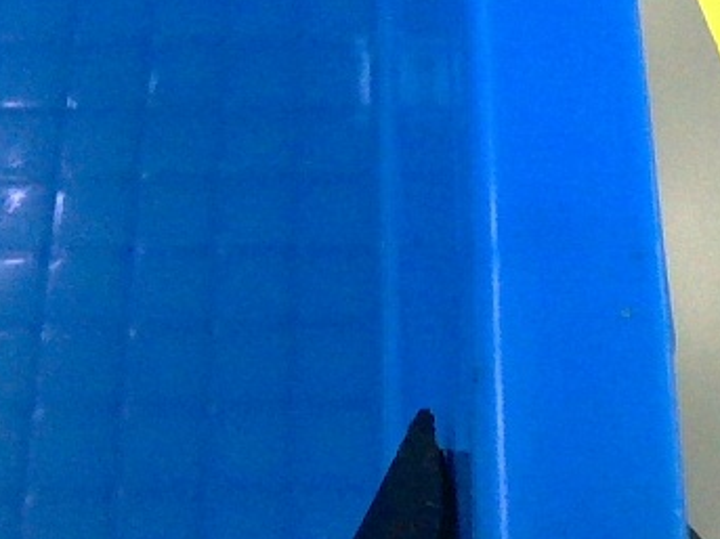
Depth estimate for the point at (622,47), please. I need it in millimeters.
71 mm
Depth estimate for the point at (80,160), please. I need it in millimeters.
241 mm
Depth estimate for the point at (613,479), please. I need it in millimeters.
64 mm
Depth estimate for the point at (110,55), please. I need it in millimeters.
247 mm
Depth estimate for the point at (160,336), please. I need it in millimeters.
227 mm
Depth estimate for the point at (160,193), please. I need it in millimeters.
237 mm
